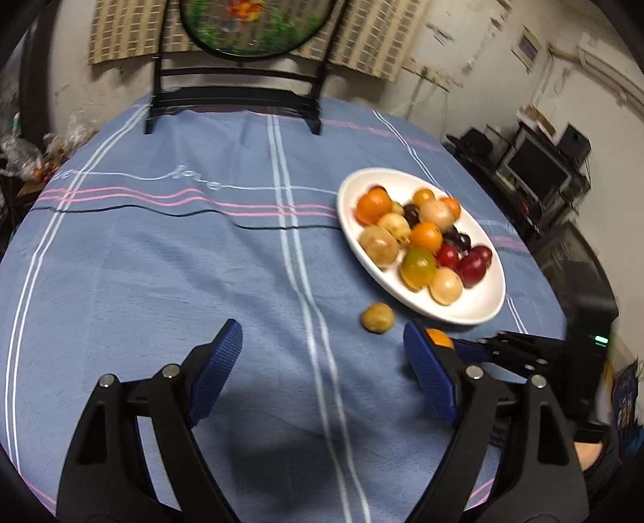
Tell me: right or left, which way does the blue striped cloth at (161, 262) have to move to be centred across the width of the photo?
=> Right.
right or left: where does the white plate at (479, 310) have to go to get to the small yellow fruit at (377, 318)?
=> Left.
For grasp planning: is the width of the small yellow fruit at (377, 318) more than 0.5 in?
=> Yep.
